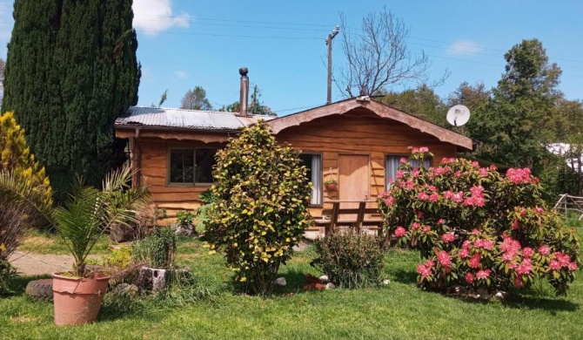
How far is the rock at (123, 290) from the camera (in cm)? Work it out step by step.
Opposite edges: (112, 287), (138, 290)
True span: about 34.3 cm
Span in the image = sqrt((138 - 112)^2 + (290 - 287)^2) = 26 px
Focal length: about 460 px
Distance = focal length * true span / span in the image = 460 * 34.3 / 26 = 606.8 cm
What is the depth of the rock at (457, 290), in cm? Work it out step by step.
Opposite edges: (448, 290), (468, 292)
True span: about 29.9 cm
Span in the image = sqrt((468 - 448)^2 + (292 - 290)^2) = 20 px
Distance = focal length * true span / span in the image = 460 * 29.9 / 20 = 687.7 cm
